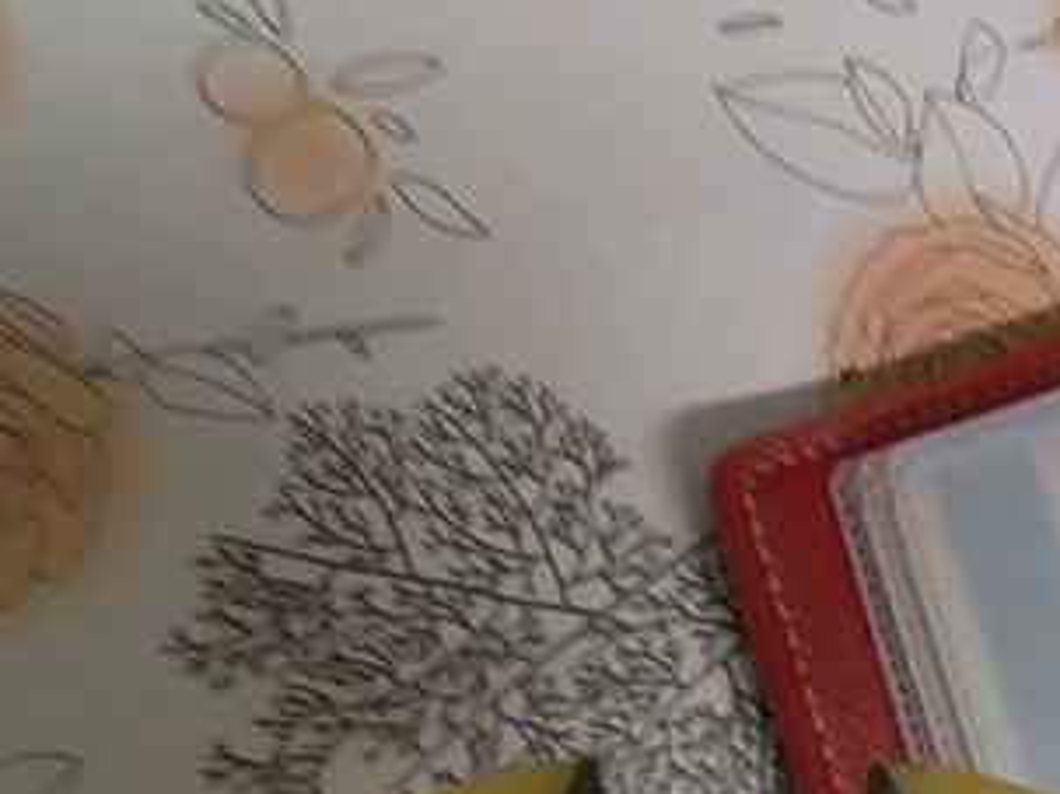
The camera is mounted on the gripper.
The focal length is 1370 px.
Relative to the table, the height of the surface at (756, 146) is 0.000 meters.
